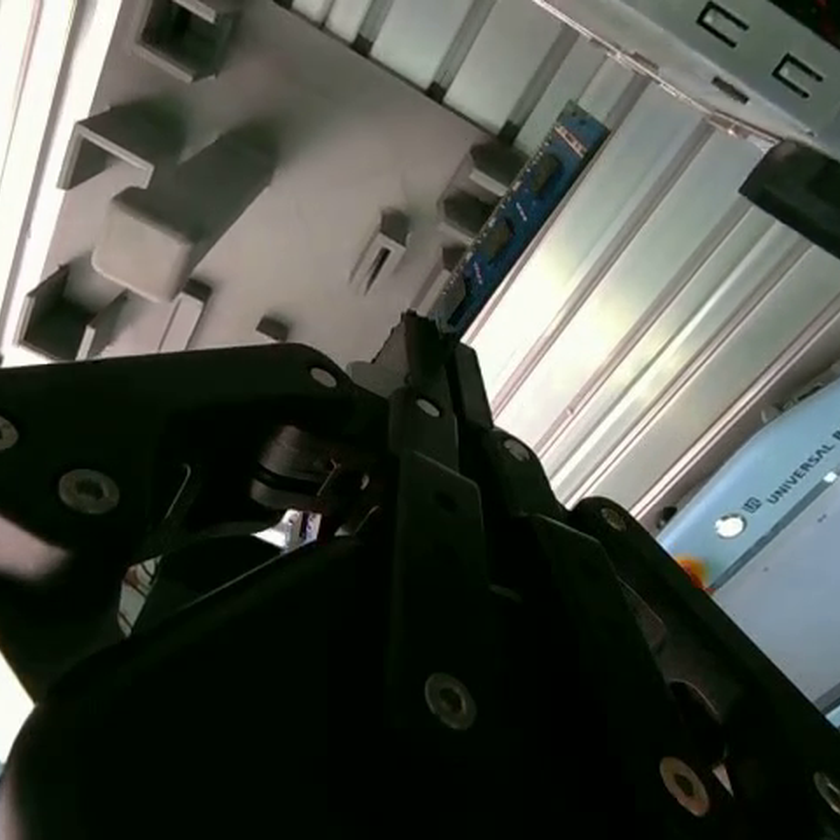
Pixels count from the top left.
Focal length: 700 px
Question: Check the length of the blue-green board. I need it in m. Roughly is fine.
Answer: I'd put the blue-green board at 0.06 m.

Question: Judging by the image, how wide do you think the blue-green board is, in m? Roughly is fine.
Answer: Roughly 0.01 m.

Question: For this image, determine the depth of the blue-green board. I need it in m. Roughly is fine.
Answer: Estimated at 0.16 m.

